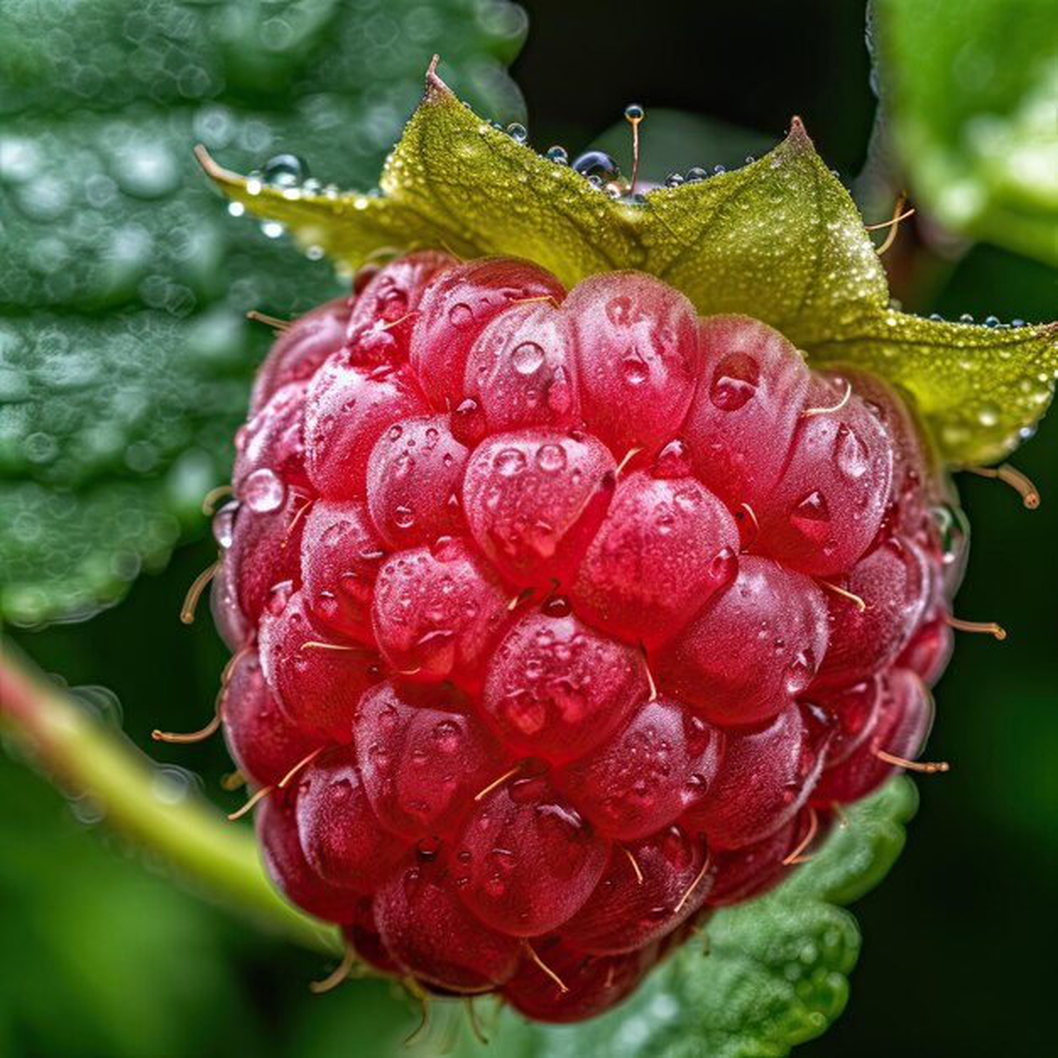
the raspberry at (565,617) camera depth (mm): 62
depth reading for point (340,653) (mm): 64
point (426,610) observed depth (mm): 62
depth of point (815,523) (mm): 64
